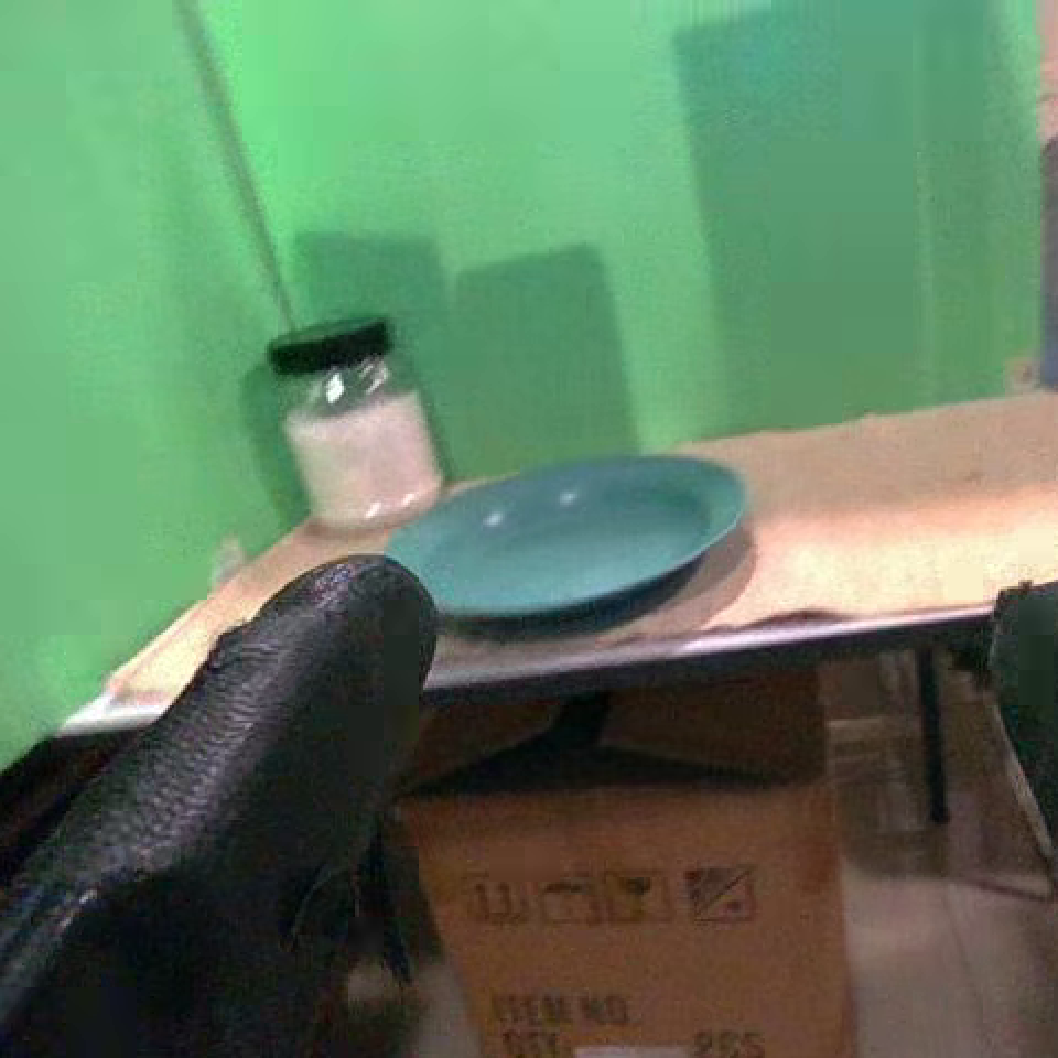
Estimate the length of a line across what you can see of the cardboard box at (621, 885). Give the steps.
True size ≈ 31.9 cm
Edge pixels: (430, 904), (838, 864)
Apparent size = √((838 - 430)² + (904 - 864)²) = 410 px
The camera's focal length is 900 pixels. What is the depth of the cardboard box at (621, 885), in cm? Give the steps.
Distance from the camera = focal length · true size / apparent size = 900 · 31.9 / 410 = 70.0 cm
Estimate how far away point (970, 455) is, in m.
0.609
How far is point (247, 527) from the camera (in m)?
0.671
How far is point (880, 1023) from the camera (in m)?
0.914
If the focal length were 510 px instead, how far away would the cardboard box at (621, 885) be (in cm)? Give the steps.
Distance from the camera = focal length · true size / apparent size = 510 · 31.9 / 410 = 39.7 cm
